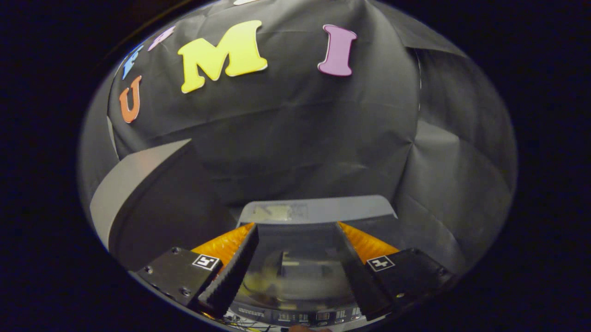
Operator: So how far away from us is pixel (258,110) in this picture?
A: 34.2 cm
B: 13.7 cm
C: 21.6 cm
Robot: A
Operator: So how far away from us is pixel (383,163) in this picture?
A: 71.6 cm
B: 47.8 cm
Robot: B
Operator: So how far away from us is pixel (324,86) in this picture?
A: 16.2 cm
B: 8.2 cm
C: 32.1 cm
D: 4.1 cm
Robot: C
Operator: So how far away from us is pixel (184,104) in this picture?
A: 97.1 cm
B: 181.5 cm
C: 51.9 cm
D: 27.8 cm
Robot: D
Operator: So how far away from us is pixel (232,150) in this picture?
A: 40.6 cm
B: 142.9 cm
C: 21.7 cm
D: 76.2 cm
Robot: A
Operator: So how far away from us is pixel (332,60) in this picture?
A: 26.8 cm
B: 15.4 cm
Robot: A
Operator: depth of pixel (355,131)
A: 86.9 cm
B: 41.9 cm
Robot: B
Operator: What is the direct line distance between pixel (383,163) and pixel (184,104)?
A: 68.2 cm
B: 103.3 cm
Robot: A
